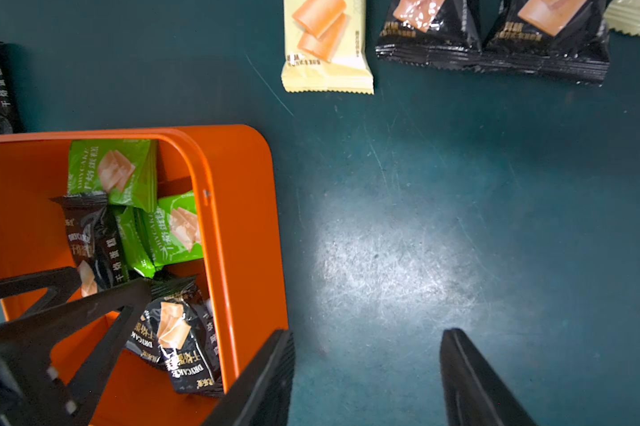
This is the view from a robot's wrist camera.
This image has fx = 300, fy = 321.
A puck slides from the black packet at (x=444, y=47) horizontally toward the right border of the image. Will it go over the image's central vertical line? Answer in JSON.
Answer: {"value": "no"}
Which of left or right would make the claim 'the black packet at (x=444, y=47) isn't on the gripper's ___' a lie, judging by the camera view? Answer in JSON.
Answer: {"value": "right"}
